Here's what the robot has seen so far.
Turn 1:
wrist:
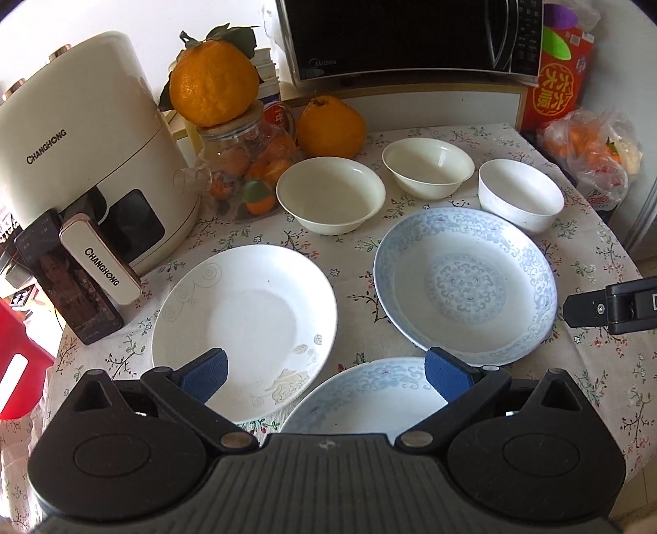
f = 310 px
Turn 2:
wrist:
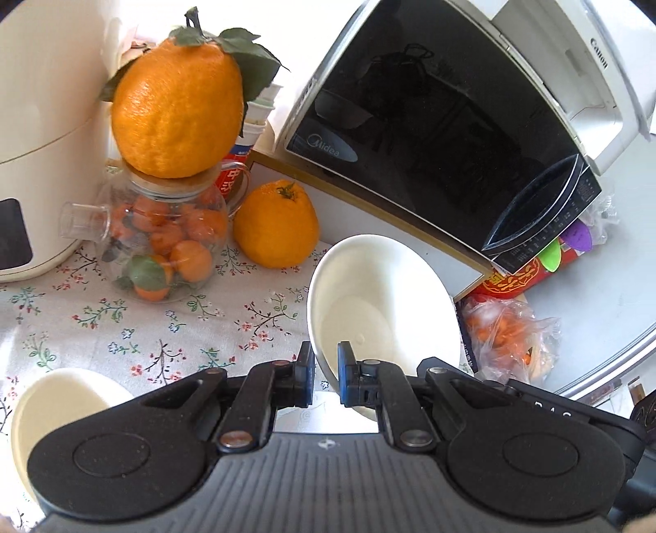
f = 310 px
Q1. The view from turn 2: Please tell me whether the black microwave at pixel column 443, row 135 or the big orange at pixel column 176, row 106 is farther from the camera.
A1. the black microwave

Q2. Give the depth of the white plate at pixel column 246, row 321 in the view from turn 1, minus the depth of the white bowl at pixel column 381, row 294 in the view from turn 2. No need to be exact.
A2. 7 centimeters

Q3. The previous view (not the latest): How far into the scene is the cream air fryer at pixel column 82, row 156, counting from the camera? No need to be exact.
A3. roughly 21 centimeters

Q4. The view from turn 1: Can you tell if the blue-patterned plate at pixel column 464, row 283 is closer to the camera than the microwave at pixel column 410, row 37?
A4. yes

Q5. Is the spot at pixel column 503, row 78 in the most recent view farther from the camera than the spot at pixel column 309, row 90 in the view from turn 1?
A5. no

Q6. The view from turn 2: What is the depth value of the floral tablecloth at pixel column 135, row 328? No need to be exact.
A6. roughly 23 centimeters

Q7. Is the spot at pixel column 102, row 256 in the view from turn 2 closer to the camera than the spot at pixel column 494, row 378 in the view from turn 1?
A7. no

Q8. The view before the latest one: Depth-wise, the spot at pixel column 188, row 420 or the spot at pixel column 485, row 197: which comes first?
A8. the spot at pixel column 188, row 420

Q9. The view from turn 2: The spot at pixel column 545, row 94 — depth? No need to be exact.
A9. roughly 24 centimeters

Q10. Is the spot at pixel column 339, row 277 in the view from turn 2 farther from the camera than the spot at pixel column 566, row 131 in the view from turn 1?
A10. no

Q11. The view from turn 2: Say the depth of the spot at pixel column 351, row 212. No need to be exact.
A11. roughly 43 centimeters

